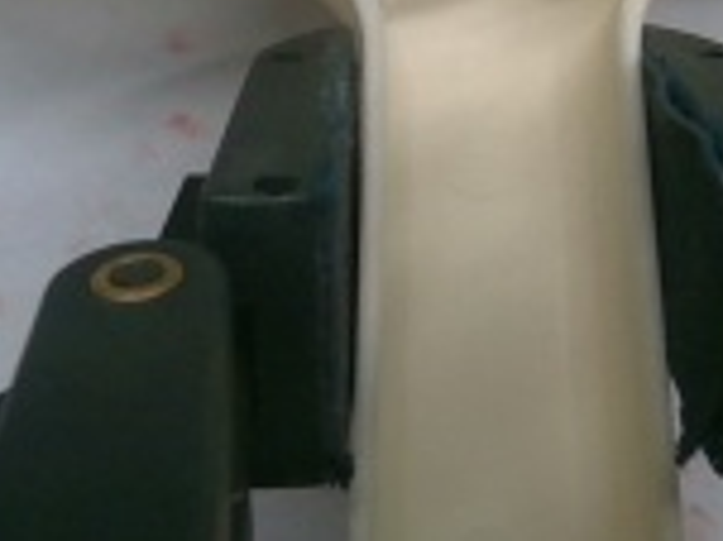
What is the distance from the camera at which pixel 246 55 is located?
0.387 feet

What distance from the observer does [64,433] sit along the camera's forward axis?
0.053 m

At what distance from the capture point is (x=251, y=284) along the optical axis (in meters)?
0.067

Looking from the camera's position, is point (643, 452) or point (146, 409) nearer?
point (146, 409)

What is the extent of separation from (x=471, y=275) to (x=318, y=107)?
2.4cm

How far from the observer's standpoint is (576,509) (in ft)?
0.298

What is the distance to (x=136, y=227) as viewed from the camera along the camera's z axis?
116 millimetres

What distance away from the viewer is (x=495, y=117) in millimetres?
96

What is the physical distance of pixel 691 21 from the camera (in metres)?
0.111

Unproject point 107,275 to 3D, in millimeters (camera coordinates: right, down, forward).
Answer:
(-15, 0, 63)

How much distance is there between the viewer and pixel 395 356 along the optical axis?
0.302ft

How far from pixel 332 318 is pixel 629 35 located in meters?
0.038

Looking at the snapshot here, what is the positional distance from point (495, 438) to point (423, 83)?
33 mm

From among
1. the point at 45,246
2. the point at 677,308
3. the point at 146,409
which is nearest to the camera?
the point at 146,409

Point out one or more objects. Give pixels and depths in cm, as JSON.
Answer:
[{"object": "dustpan handle", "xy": [509, 327], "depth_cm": 9.3}]

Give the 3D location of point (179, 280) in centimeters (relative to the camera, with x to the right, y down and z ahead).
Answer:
(-1.1, 0.0, 6.2)

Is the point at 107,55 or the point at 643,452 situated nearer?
the point at 643,452
